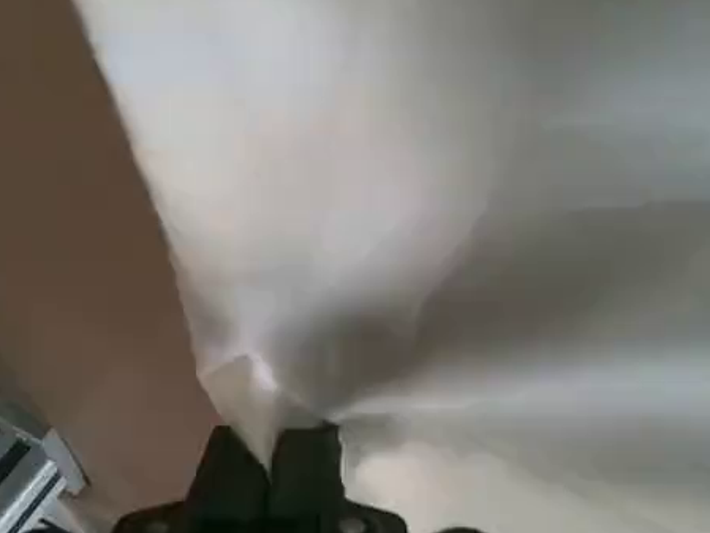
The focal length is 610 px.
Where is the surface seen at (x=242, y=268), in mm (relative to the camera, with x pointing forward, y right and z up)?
(144, -27, 0)

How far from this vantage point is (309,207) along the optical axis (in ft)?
0.42

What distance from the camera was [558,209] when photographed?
0.361 ft

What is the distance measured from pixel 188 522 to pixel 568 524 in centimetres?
10.4

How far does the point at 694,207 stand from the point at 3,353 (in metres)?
0.28

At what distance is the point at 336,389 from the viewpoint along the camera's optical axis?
0.505ft

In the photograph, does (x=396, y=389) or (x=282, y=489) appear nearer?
(x=282, y=489)

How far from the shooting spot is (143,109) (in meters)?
0.12

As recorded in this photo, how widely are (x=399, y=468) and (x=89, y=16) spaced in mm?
131

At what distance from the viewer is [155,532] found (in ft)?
0.33

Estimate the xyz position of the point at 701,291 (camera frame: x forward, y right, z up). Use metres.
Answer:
(0.111, 0.061, -0.004)

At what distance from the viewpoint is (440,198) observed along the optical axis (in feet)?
0.39

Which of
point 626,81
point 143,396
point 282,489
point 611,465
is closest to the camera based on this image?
point 626,81

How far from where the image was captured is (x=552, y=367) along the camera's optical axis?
0.13 metres

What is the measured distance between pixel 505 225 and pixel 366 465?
0.08 m

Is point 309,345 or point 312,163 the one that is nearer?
point 312,163

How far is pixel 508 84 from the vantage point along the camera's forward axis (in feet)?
0.33

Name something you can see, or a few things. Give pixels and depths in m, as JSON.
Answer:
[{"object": "fabric", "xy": [516, 119], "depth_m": 0.103}]
